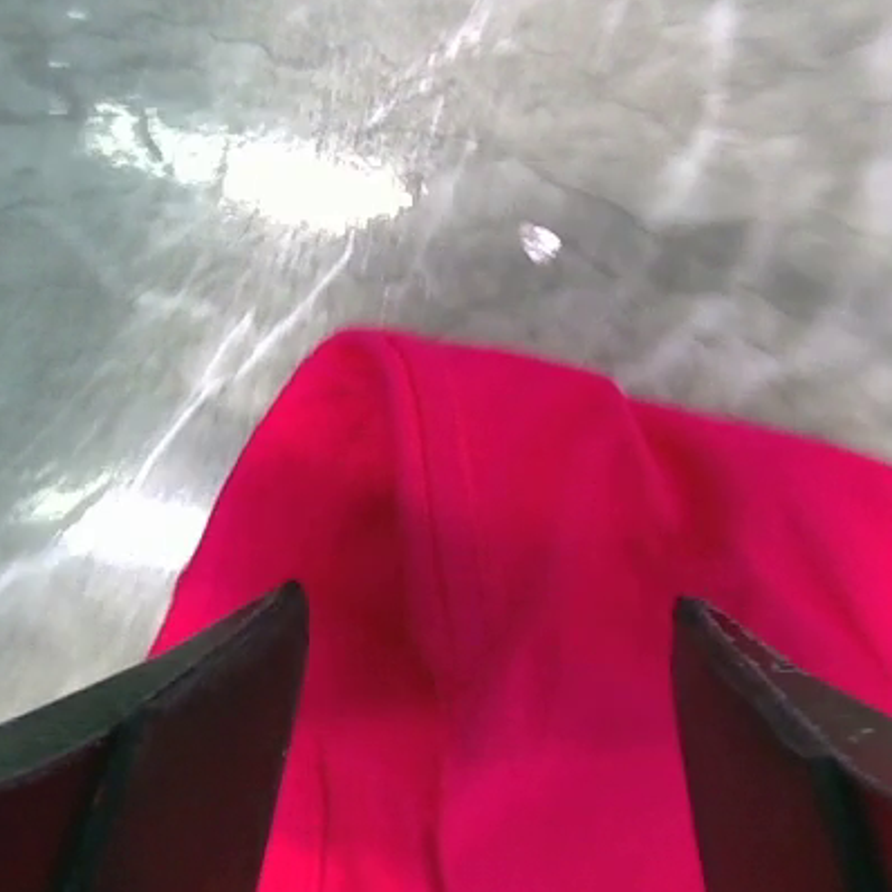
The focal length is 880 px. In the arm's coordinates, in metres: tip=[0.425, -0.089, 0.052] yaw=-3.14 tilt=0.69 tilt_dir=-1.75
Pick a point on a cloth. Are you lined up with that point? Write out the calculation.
Cloth: pixel (491, 523)
Spot straight below the gripper: (475, 577)
Gap right in the image ≈ 0.003 m
Gap up in the image ≈ 0.011 m
Image right, in the arm's axes = (cos(yaw), sin(yaw)) = (cos(-3.14), sin(-3.14)) = (-1.000, -0.002)
Image up, in the arm's axes = (-sin(yaw), cos(yaw)) = (0.002, -1.000)
Move = gap right × image right + gap up × image up = 0.003 × (-1.000, -0.002) + 0.011 × (0.002, -1.000) = (-0.003, -0.011) m
Goal = tip + move = (0.425, -0.089) + (-0.003, -0.011) = (0.422, -0.100) m
Distance to move = √((-0.003)² + (-0.011)²) = 0.011 m
Lined up (within 0.02 m)? 0.011 < 0.02, so yes
